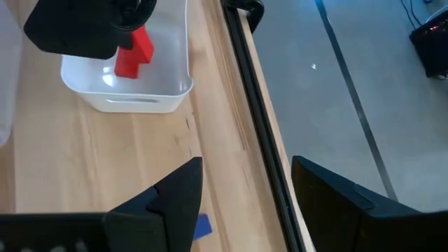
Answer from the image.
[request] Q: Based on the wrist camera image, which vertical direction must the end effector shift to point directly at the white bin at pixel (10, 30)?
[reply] Up, in the camera frame.
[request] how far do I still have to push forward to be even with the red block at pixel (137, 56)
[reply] Something like 24.2 centimeters.
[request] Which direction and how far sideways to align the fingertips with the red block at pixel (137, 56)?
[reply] From here, 14.1 centimeters left.
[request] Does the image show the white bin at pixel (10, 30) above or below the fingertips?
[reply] In the image, the white bin at pixel (10, 30) is above the fingertips.
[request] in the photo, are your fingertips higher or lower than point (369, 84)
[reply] The fingertips are lower in the photo.
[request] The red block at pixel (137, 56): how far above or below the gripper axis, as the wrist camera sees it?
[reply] Estimate: 3.6 centimeters up.
